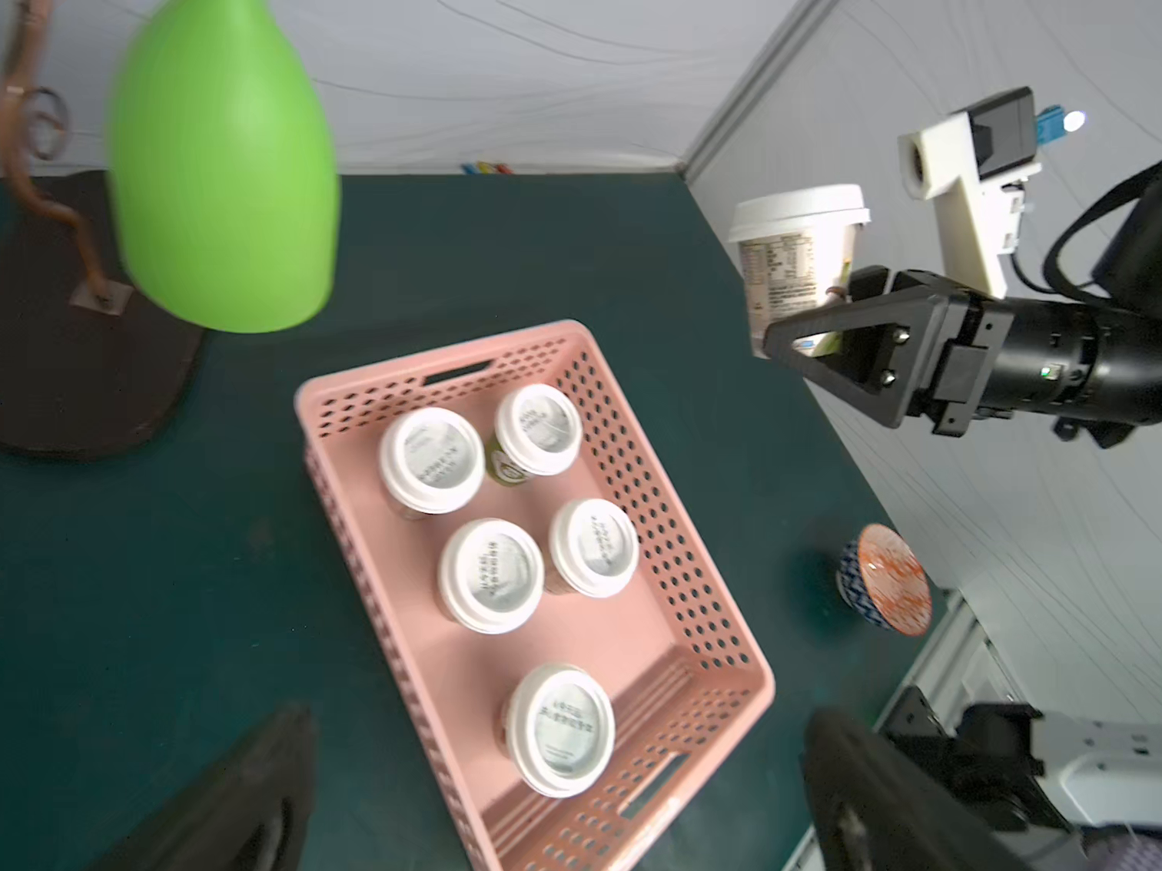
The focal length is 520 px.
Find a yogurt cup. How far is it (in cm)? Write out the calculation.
Pixel: (536, 424)
Endpoints: (518, 388), (542, 476)
Apparent size = √((542 - 518)² + (476 - 388)²) = 91 px
Physical size ≈ 6.6 cm
Distance = focal length · physical size / apparent size = 520 · 6.6 / 91 = 37.7 cm
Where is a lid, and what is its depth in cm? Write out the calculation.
Pixel: (489, 571)
Endpoints: (438, 576), (543, 576)
Apparent size = 543 - 438 = 105 px
Physical size ≈ 7.1 cm
Distance = focal length · physical size / apparent size = 520 · 7.1 / 105 = 35.2 cm
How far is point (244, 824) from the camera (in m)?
0.078
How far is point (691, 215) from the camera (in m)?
0.779
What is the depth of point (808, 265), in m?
0.263
